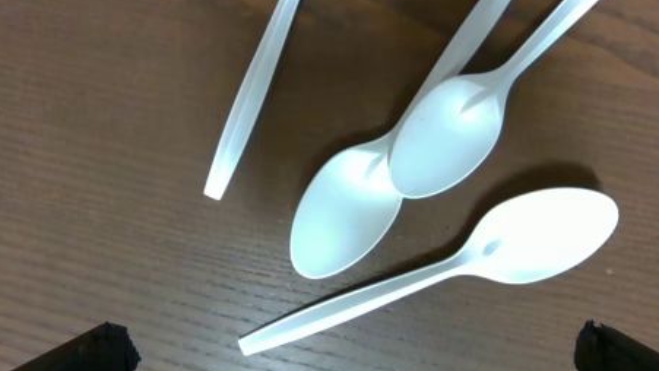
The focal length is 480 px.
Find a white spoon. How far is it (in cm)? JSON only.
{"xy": [536, 235], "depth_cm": 19.6}
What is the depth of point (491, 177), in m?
0.208
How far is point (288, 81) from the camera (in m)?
0.206
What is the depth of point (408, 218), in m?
0.208
